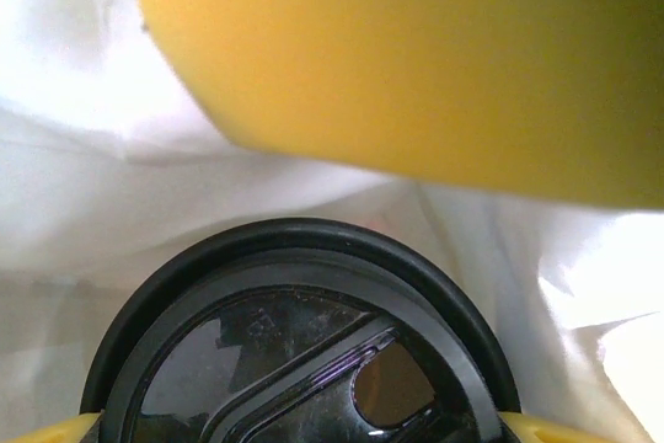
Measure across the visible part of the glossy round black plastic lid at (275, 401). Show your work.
True size ≈ 6.8 cm
Endpoints: (107, 401), (492, 401)
Size in pixels = 492 − 107 = 385 px
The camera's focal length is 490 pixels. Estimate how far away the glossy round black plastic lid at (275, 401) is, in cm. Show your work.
Distance = focal length × true size / size in pixels = 490 × 6.8 / 385 = 8.7 cm
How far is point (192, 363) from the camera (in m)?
0.09
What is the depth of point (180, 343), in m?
0.09
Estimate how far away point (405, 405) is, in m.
0.09
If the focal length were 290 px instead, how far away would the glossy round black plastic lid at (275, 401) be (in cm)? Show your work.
Distance = focal length × true size / size in pixels = 290 × 6.8 / 385 = 5.1 cm
